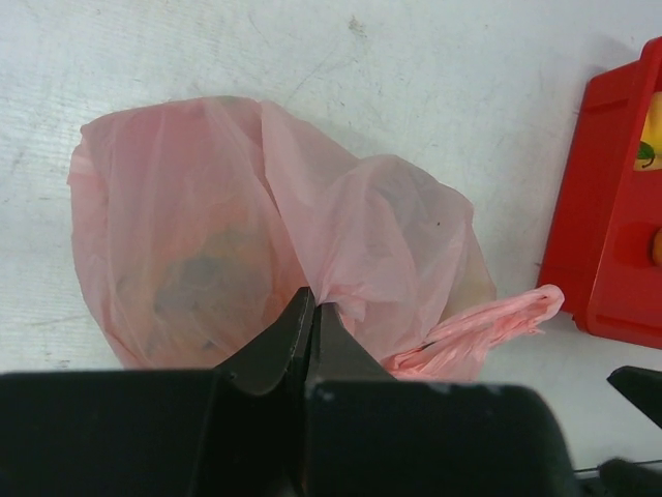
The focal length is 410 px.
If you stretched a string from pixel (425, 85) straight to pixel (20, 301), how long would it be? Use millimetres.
It's about 378 mm.
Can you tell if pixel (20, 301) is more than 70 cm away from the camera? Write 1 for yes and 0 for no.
0
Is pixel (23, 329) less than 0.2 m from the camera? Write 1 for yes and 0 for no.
0
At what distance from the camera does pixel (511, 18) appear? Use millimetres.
It's roughly 407 mm from the lens.
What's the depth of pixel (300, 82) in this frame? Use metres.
Its depth is about 0.340 m.
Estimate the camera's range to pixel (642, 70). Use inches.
Approximately 14.8 in.
